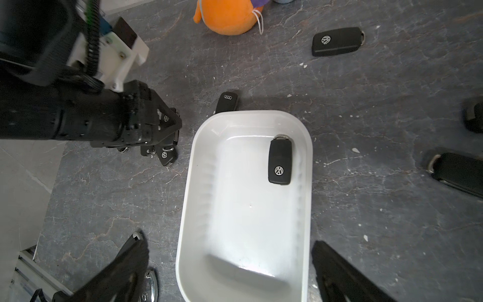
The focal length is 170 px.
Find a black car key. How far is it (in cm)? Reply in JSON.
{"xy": [339, 41], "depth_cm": 25.2}
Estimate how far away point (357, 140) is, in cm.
23.7
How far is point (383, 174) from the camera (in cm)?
22.0
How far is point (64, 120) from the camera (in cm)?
14.6
